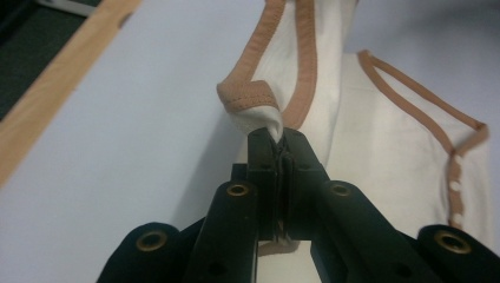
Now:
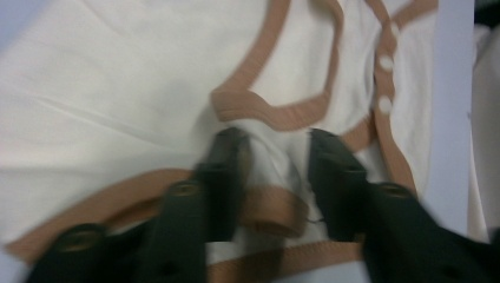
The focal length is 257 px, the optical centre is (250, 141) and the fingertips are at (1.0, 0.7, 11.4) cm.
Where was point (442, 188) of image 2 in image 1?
out of view
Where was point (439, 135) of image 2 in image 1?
out of view
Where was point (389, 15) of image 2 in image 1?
[454, 147]
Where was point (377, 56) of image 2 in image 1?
[448, 181]
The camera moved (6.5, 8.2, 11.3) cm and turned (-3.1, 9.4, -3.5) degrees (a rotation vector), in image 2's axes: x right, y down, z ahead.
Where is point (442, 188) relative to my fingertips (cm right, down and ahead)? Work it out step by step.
Match in image 1: out of view, so can't triangulate
Estimated depth ≈ 12.7 cm
Right of the camera = (x - centre x) · depth / focal length = (442 - 250) · 12.7 / 257 = 9.5 cm
Down from the camera = (y - centre y) · depth / focal length = (188 - 141) · 12.7 / 257 = 2.3 cm
From the fingertips = (right, down, depth) - fingertips = (9.5, 2.3, 12.7) - (1.0, 0.7, 11.4) = (8.5, 1.6, 1.3) cm
Between the fingers? no
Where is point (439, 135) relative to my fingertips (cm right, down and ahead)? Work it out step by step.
Match in image 1: out of view, so can't triangulate
Estimated depth ≈ 13.8 cm
Right of the camera ≈ 10.3 cm
Down from the camera ≈ -0.4 cm
From the fingertips = (right, down, depth) - fingertips = (10.3, -0.4, 13.8) - (1.0, 0.7, 11.4) = (9.3, -1.1, 2.4) cm
Between the fingers? no
